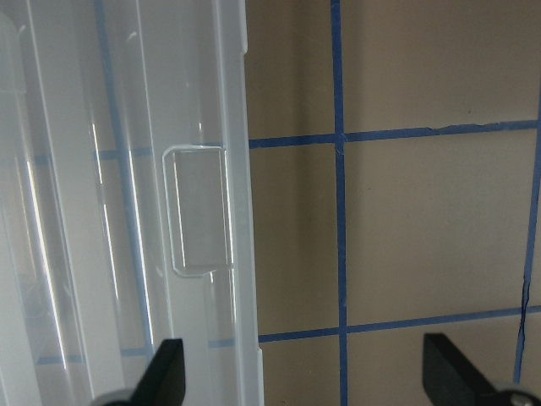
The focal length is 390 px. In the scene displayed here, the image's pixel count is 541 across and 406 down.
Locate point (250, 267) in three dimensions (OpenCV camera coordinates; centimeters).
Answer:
(-1.6, 4.7, 28.8)

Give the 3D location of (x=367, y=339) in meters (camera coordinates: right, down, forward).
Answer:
(0.121, 0.174, 0.500)

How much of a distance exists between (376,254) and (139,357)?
1.033 ft

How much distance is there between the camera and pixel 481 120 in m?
0.445

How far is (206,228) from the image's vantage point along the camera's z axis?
0.450 metres

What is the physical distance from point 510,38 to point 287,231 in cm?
32.3

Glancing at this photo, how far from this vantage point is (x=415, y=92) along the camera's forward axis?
432 millimetres

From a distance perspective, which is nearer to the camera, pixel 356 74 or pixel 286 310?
pixel 356 74

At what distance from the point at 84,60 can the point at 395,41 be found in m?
0.324

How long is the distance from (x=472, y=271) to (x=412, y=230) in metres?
0.099

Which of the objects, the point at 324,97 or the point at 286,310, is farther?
the point at 286,310

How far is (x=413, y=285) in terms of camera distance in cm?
48.8

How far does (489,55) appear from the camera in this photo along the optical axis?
429 millimetres

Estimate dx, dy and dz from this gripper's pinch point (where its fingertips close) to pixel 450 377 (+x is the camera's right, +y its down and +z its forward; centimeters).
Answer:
(4.4, -0.3, -3.7)

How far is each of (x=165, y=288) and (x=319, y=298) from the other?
0.186 metres

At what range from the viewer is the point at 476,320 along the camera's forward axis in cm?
50.7

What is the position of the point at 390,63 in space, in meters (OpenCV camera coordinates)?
(0.127, -0.150, 0.423)

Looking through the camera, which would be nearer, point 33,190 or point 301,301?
point 33,190

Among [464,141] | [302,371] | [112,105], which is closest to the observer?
[112,105]

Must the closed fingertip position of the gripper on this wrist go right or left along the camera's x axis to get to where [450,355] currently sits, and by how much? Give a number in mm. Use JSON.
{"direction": "right", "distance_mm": 45}

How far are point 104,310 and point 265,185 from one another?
0.240 m

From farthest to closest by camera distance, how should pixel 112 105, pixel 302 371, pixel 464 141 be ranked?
pixel 302 371 → pixel 464 141 → pixel 112 105

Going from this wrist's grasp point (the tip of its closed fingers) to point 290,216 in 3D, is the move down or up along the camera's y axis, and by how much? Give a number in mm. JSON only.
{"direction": "up", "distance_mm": 42}

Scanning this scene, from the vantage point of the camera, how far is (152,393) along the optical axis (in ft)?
0.363

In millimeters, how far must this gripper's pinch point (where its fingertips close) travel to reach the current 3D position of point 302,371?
380

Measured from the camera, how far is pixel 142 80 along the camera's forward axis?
0.408 meters

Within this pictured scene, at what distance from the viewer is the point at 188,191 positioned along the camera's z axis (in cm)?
43.9
